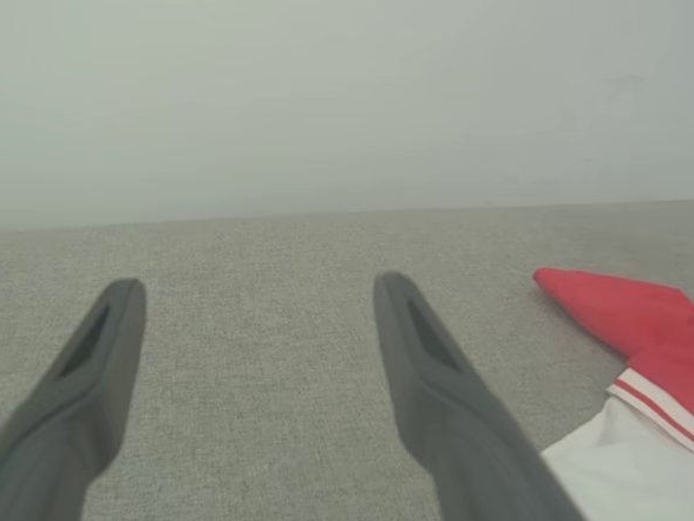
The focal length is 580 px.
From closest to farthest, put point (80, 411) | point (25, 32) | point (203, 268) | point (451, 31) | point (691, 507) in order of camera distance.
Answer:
point (80, 411) → point (691, 507) → point (203, 268) → point (25, 32) → point (451, 31)

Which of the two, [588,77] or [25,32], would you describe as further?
[588,77]

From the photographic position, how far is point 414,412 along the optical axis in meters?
0.086

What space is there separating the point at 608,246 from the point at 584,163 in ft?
1.021

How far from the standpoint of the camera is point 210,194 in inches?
24.45

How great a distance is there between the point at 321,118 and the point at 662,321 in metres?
0.389

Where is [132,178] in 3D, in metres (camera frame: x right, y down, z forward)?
(-0.226, -0.086, 0.588)

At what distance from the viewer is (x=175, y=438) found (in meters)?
0.258

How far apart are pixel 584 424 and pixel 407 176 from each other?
1.397 ft

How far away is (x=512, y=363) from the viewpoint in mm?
324

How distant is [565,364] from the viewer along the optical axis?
33.0 centimetres

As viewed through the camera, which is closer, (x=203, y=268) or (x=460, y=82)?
(x=203, y=268)

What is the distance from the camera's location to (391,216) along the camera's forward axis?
480 mm

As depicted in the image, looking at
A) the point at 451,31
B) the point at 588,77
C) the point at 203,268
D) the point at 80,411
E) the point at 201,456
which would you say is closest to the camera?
the point at 80,411

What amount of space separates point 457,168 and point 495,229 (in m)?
0.233

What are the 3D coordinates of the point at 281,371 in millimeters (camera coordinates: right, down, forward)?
(-35, 58, 300)

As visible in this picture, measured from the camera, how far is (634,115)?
0.717m

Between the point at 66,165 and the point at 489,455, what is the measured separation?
587mm

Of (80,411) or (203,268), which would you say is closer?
(80,411)

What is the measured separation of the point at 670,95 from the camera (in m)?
0.714

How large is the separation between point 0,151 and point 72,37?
0.138 m

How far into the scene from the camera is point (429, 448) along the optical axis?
8.3 centimetres

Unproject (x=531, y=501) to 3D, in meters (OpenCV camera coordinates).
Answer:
(0.020, 0.026, 0.065)
